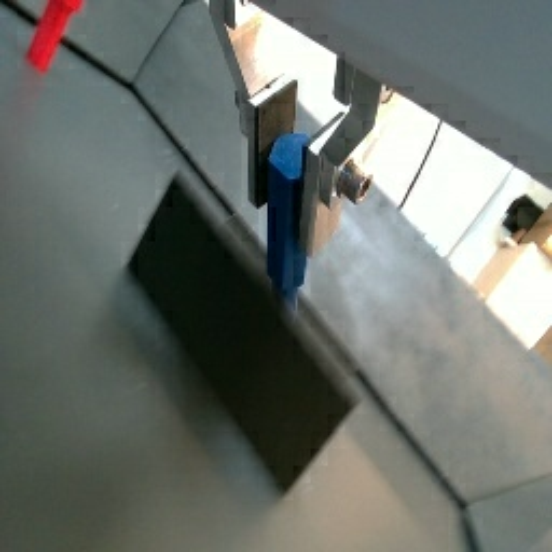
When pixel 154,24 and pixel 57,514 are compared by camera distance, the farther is pixel 154,24.
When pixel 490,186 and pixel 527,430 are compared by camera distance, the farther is pixel 490,186.
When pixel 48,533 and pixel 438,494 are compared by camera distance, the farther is pixel 438,494.
